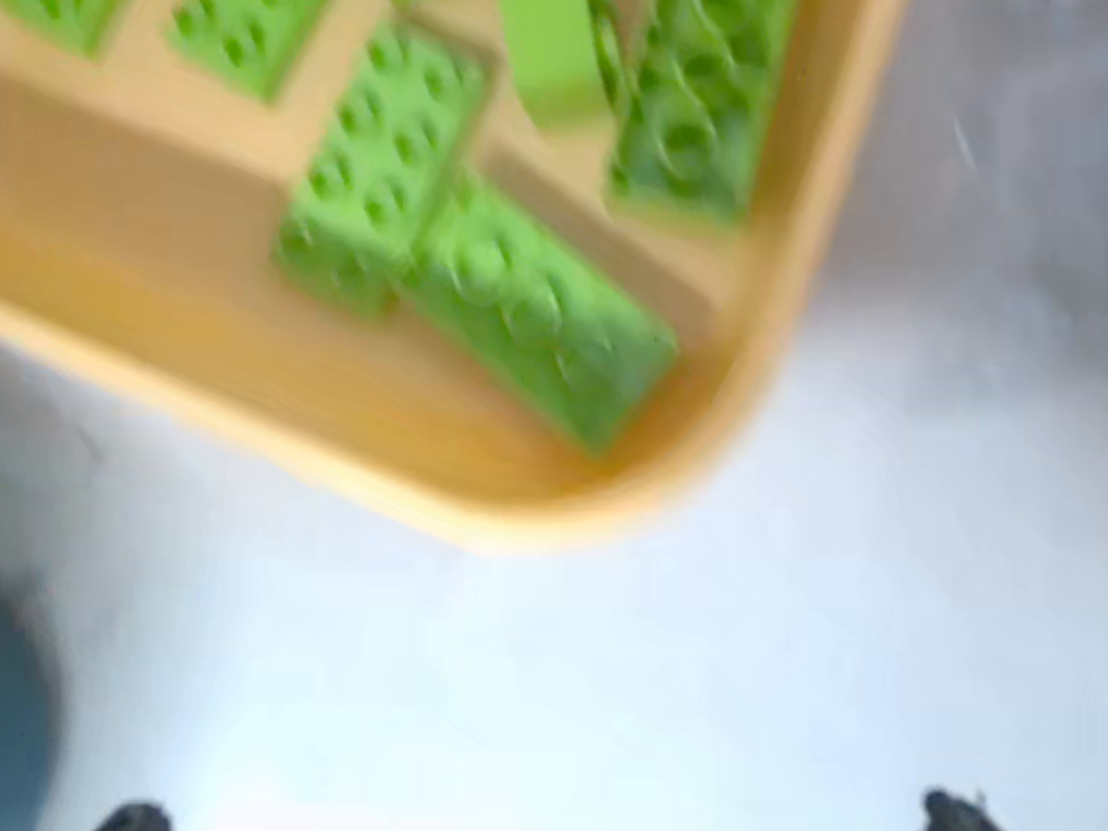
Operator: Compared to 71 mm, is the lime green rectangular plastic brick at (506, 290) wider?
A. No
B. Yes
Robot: A
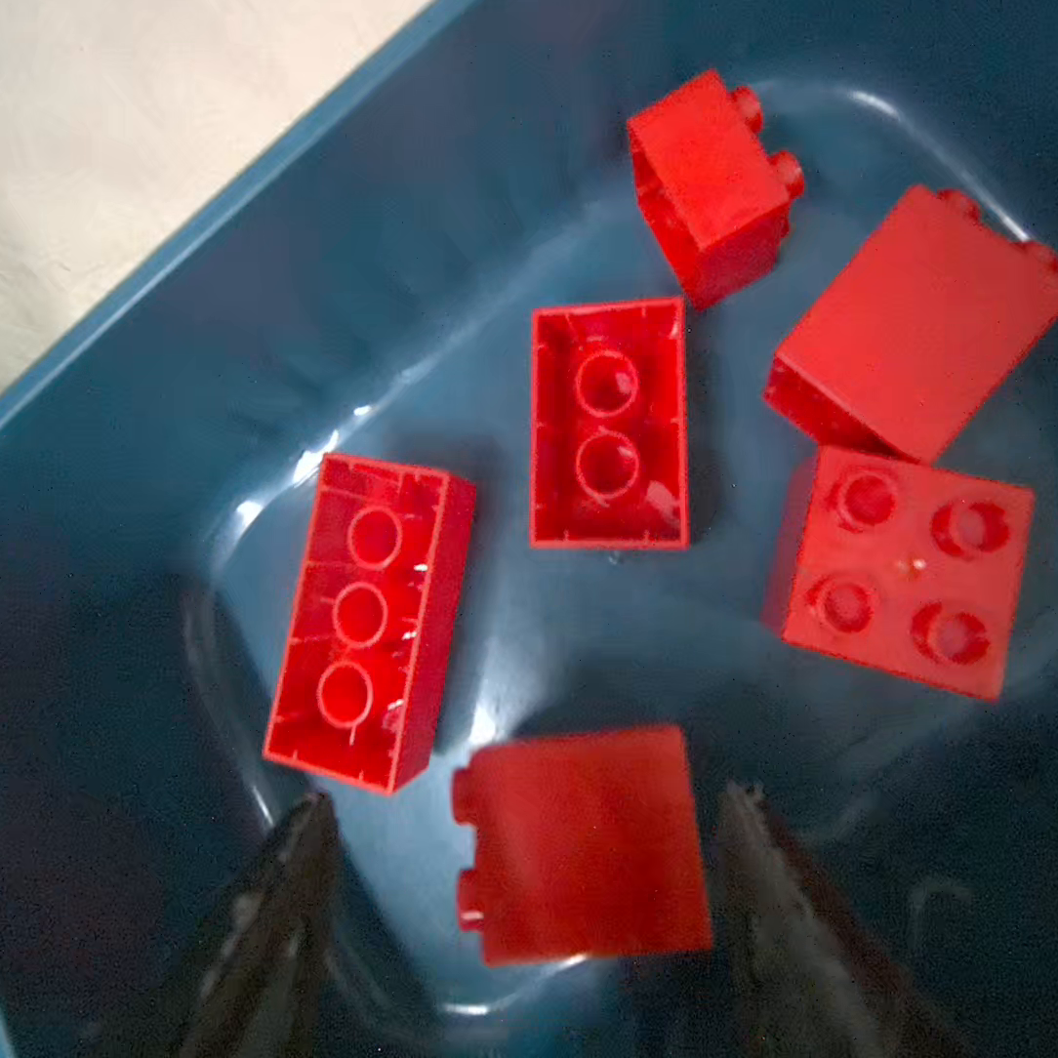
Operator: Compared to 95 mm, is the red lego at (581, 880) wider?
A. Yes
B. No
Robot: B
